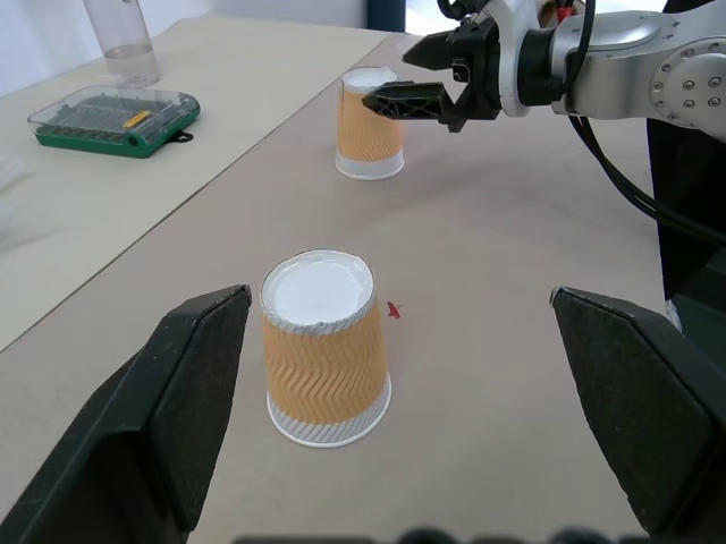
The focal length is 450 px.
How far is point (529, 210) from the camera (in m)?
0.368
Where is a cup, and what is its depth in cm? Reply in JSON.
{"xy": [326, 362], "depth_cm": 19.1}
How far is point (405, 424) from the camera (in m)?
0.234
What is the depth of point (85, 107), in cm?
49.4
